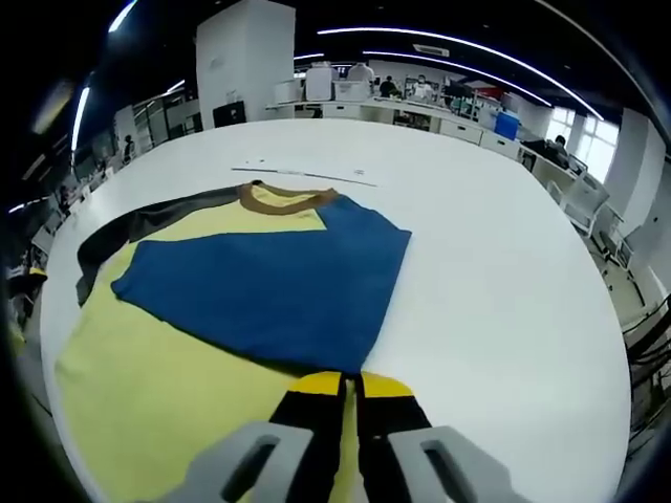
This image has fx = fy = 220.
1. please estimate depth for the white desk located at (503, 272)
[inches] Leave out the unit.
7.3
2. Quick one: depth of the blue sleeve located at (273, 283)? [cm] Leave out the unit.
16.1
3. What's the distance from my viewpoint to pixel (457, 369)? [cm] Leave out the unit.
12.2
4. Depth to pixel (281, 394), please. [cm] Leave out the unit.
11.0
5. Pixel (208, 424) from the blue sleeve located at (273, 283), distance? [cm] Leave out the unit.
11.4
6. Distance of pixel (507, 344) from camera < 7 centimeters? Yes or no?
No
